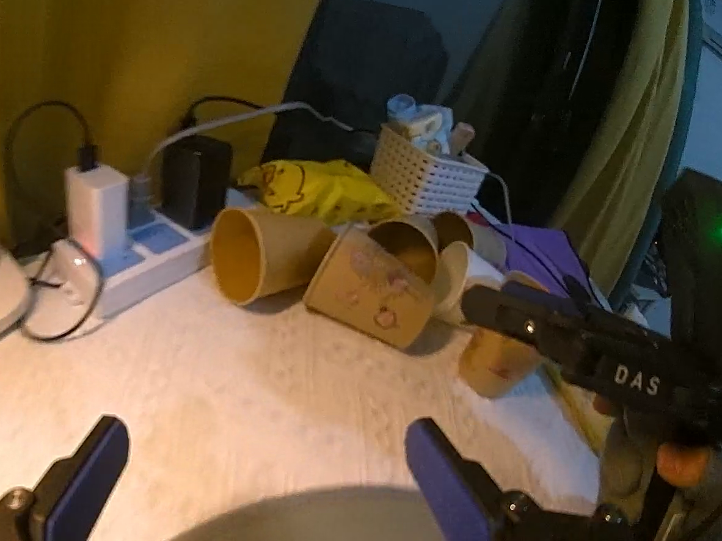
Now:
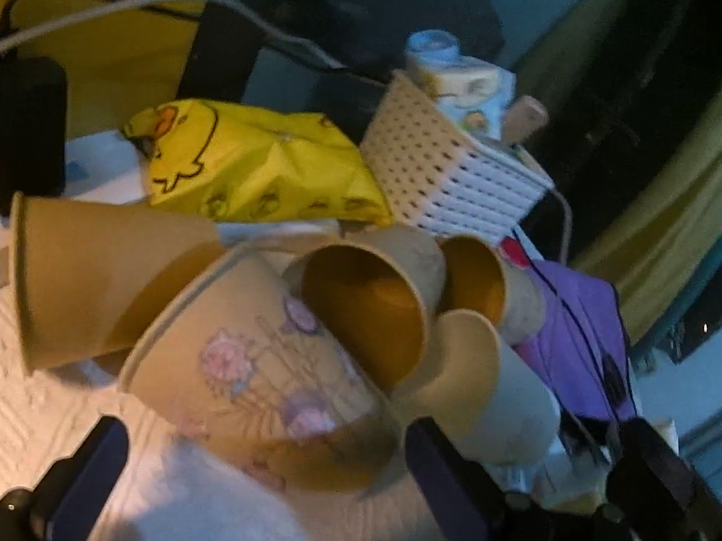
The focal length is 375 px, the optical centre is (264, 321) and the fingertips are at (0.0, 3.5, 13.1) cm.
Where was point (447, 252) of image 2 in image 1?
[436, 224]
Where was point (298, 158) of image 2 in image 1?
[347, 185]
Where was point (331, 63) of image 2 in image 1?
[346, 128]
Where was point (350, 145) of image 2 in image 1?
[365, 174]
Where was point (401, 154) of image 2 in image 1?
[396, 174]
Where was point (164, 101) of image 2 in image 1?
[262, 161]
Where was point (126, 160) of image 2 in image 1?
[243, 199]
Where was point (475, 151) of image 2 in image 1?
[437, 163]
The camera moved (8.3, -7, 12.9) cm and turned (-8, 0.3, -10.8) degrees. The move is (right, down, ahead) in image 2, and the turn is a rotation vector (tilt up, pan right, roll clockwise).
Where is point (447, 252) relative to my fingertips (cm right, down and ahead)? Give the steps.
Match in image 1: (436, 224)
Lens distortion: too large to triangulate
Estimated depth ≈ 20.6 cm
Right of the camera ≈ 11.2 cm
Down from the camera ≈ -4.2 cm
From the fingertips = (right, down, depth) − fingertips = (11.2, -4.2, 20.6) − (0.0, 3.5, 13.1) = (11.2, -7.7, 7.5) cm
Would closing now pinch that exact spot? no
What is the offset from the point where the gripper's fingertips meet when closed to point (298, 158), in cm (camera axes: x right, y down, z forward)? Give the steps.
Match in image 1: (347, 185)
Lens distortion: too large to triangulate
Estimated depth ≈ 17.6 cm
Right of the camera ≈ 1.7 cm
Down from the camera ≈ -8.2 cm
From the fingertips = (right, down, depth) − fingertips = (1.7, -8.2, 17.6) − (0.0, 3.5, 13.1) = (1.7, -11.7, 4.5) cm
Would closing now pinch that exact spot? no
